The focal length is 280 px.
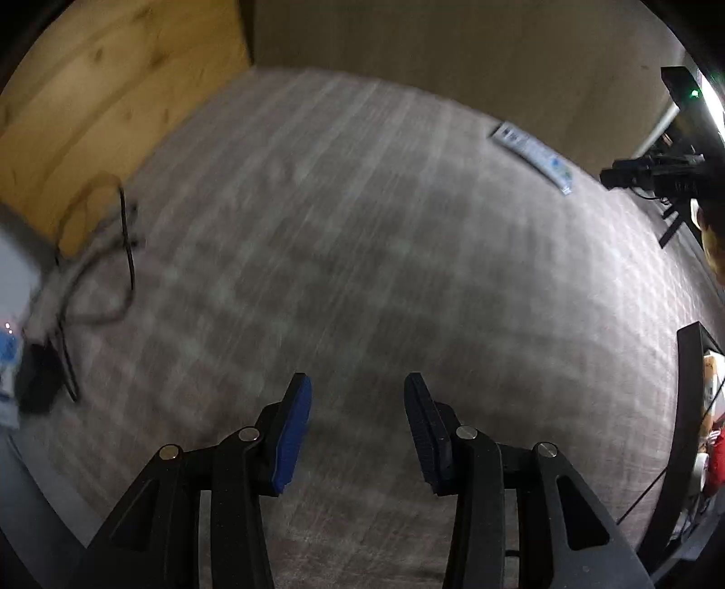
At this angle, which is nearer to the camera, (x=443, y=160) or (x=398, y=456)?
(x=398, y=456)

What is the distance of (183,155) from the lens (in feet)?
0.67

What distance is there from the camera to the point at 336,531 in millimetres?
119

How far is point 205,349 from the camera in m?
0.15

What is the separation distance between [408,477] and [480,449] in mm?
86

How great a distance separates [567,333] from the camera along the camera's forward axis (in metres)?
0.17

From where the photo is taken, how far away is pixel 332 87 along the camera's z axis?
0.824 ft

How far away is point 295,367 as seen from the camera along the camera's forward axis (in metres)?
0.15

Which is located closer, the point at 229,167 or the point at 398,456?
the point at 398,456

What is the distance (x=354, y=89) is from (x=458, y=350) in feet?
0.98

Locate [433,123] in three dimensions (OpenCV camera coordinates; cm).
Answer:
(7.8, -18.9, 23.5)

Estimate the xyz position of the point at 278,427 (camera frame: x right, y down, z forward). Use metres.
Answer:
(-0.025, 0.038, 0.080)

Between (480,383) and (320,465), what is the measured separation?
0.10m

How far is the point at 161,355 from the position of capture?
145 mm

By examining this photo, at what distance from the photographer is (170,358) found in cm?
14.5

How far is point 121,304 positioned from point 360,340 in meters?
0.18

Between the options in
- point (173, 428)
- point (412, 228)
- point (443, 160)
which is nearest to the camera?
point (173, 428)
